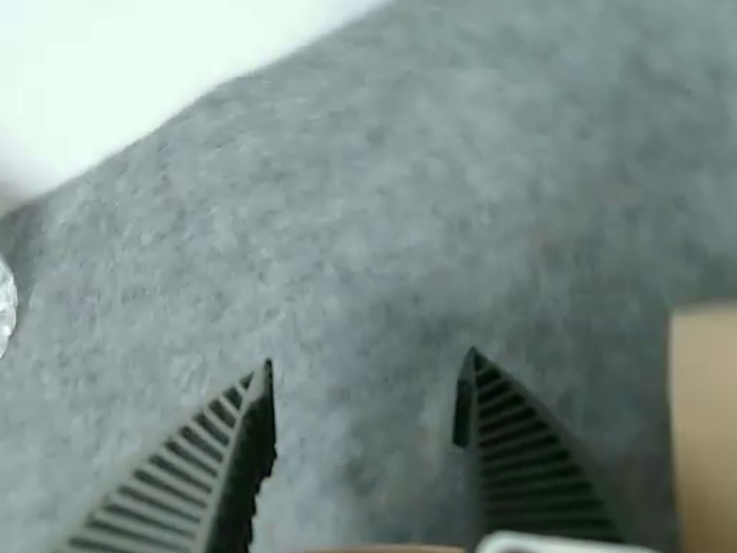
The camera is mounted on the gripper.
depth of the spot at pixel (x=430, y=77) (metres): 0.22
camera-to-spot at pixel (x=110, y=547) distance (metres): 0.08
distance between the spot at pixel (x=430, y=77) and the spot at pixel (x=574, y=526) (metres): 0.17
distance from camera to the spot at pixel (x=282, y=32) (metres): 0.26
